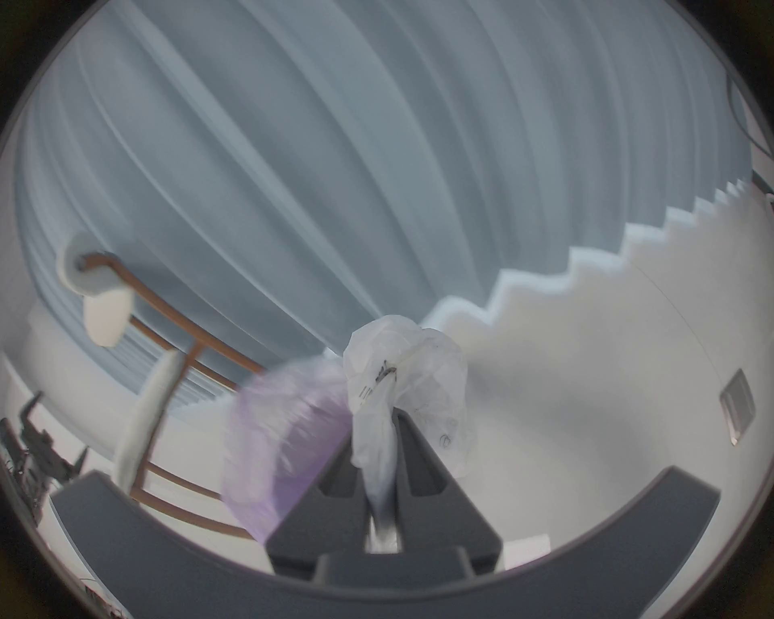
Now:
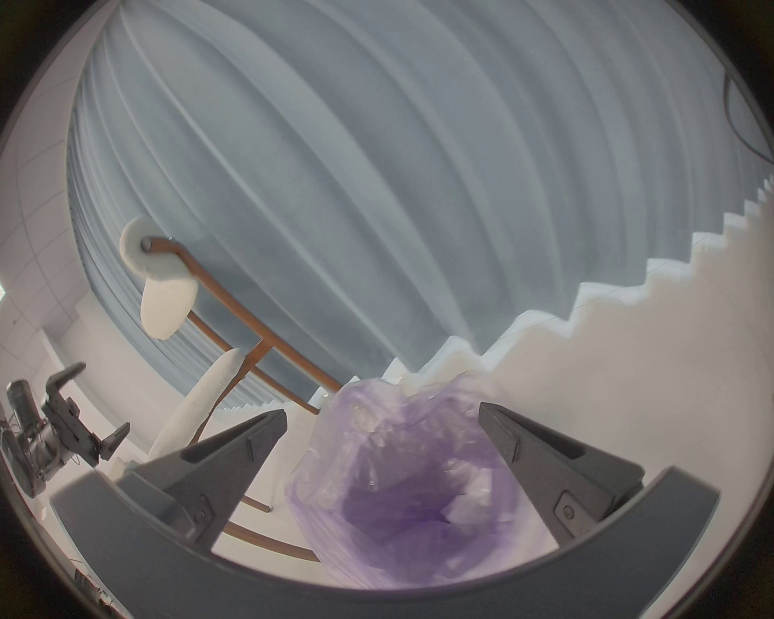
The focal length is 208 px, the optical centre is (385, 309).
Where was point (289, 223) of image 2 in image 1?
[207, 226]
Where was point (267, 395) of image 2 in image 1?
[217, 388]
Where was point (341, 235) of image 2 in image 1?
[258, 233]
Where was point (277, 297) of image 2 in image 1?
[206, 296]
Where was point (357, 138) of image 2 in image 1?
[258, 144]
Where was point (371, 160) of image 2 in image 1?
[272, 165]
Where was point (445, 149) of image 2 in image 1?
[351, 146]
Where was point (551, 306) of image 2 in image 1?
[468, 294]
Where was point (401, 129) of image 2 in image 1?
[305, 130]
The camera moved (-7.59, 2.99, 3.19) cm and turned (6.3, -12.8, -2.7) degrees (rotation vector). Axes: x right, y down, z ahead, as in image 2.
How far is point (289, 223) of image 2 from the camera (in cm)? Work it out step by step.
Match in image 1: (207, 226)
Lens distortion: too large to triangulate
Depth ≈ 37.2 cm
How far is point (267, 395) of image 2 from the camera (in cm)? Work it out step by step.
Match in image 1: (217, 388)
Lens distortion: too large to triangulate
Depth ≈ 94.7 cm
